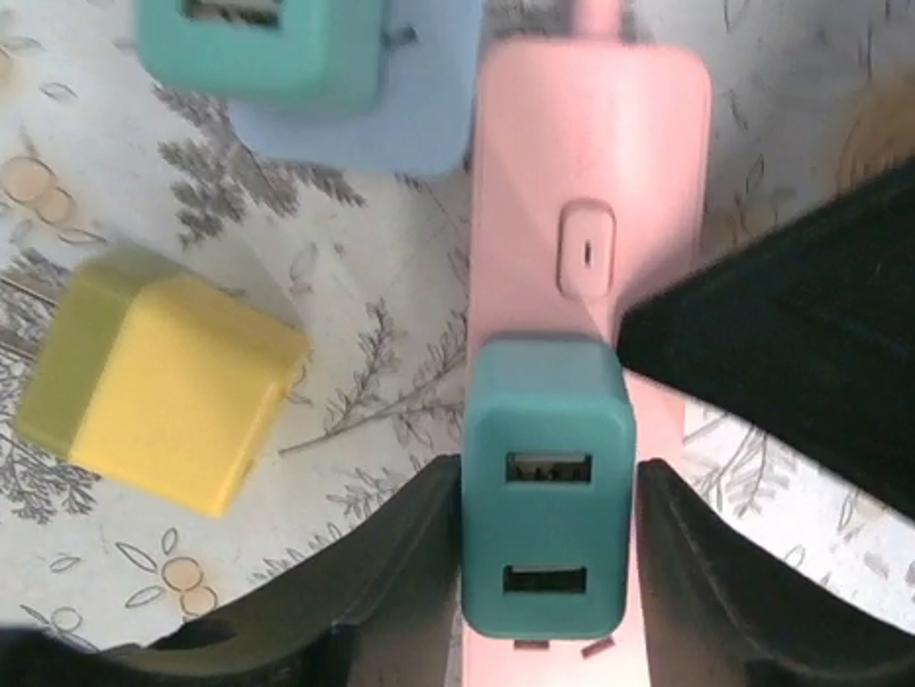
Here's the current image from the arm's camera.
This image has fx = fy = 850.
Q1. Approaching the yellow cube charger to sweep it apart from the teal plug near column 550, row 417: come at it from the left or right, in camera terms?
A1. Right.

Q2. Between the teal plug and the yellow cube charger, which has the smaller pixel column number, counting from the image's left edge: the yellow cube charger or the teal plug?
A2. The yellow cube charger.

